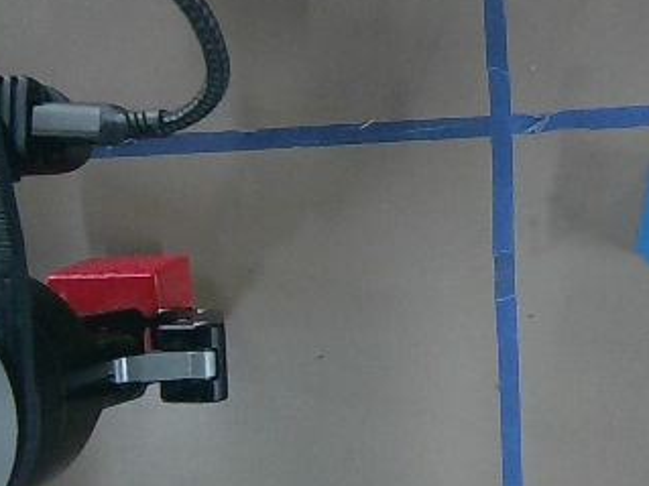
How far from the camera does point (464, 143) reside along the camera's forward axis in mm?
444

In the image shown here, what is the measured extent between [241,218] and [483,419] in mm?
155

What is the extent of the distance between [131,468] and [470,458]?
0.559 feet

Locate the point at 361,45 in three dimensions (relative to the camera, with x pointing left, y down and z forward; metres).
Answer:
(-0.017, -0.092, 0.440)

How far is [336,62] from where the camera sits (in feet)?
1.451

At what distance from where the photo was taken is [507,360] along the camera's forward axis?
45.9 centimetres

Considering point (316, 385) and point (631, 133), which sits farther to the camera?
point (316, 385)

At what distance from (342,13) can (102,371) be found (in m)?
0.213

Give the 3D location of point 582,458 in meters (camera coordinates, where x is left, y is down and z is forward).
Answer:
(-0.129, 0.108, 0.465)

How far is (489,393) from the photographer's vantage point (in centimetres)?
46.3

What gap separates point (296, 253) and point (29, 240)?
0.128 m

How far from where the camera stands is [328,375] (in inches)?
18.41

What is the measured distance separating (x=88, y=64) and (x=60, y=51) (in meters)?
0.014

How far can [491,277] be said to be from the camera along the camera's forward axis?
17.84 inches

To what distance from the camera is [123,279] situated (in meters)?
0.412

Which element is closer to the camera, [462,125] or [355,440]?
[462,125]

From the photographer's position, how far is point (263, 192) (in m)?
0.455

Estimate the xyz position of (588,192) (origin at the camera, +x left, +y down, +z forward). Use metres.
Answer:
(-0.126, -0.024, 0.443)

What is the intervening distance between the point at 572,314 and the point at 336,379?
120 millimetres

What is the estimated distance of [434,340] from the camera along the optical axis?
1.511 ft
